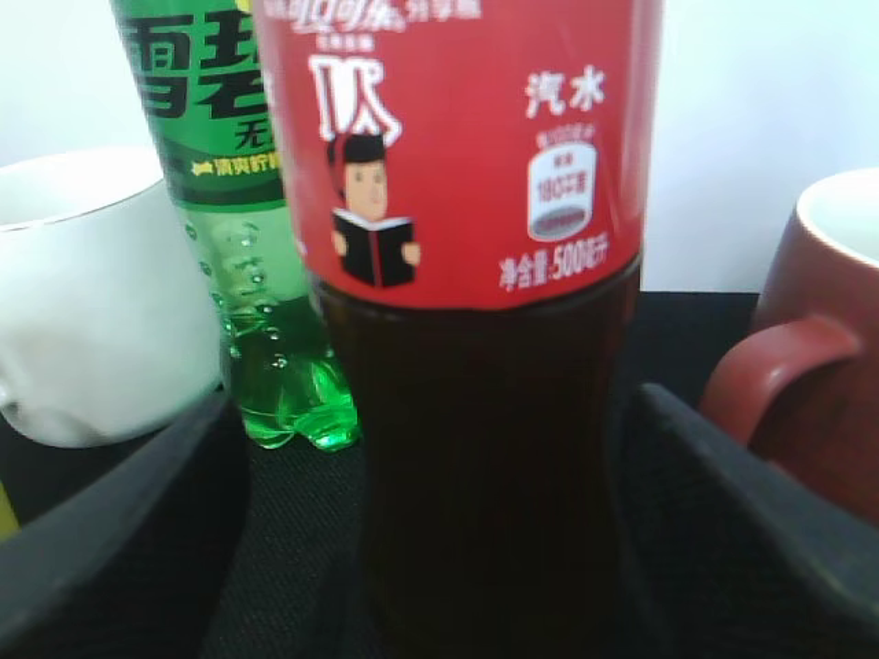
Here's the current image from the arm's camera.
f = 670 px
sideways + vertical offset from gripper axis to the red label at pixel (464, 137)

Right by 4 mm, up by 57 mm

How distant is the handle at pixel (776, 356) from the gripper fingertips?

88 mm

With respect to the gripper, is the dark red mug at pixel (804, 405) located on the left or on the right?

Right

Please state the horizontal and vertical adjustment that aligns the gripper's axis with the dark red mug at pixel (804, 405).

Right by 94 mm, down by 21 mm

